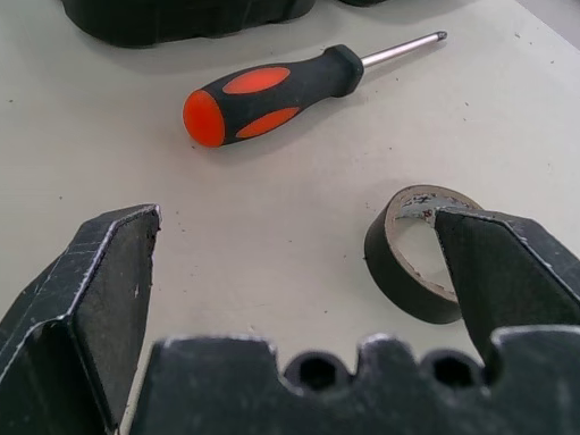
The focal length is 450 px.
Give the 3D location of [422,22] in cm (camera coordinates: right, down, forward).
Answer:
(8.3, -12.2, 28.1)

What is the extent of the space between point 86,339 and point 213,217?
0.102m

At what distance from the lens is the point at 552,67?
0.303 meters

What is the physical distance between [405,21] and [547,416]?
0.895ft

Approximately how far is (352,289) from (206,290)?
0.053 meters

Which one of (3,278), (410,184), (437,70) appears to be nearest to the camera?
(3,278)

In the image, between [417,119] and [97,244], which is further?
[417,119]

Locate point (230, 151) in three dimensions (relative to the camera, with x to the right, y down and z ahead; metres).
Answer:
(-0.024, -0.027, 0.181)

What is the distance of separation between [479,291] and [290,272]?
7.9 centimetres

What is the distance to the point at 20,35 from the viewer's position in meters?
0.178

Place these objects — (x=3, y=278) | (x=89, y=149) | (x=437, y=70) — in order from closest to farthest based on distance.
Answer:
(x=3, y=278) → (x=89, y=149) → (x=437, y=70)

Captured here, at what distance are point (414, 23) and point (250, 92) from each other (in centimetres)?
16.0

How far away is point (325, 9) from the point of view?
0.835 ft

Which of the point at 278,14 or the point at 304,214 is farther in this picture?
the point at 278,14

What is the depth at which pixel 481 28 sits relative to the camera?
300mm

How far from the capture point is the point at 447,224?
10.2 cm

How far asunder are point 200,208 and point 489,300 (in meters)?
0.105

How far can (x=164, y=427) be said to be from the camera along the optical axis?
0.145 feet

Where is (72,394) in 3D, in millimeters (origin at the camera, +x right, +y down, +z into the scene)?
(-30, 25, 62)

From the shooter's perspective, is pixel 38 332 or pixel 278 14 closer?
pixel 38 332

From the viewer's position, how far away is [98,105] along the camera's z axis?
0.561 feet

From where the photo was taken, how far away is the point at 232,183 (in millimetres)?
172

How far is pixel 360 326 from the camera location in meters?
0.155
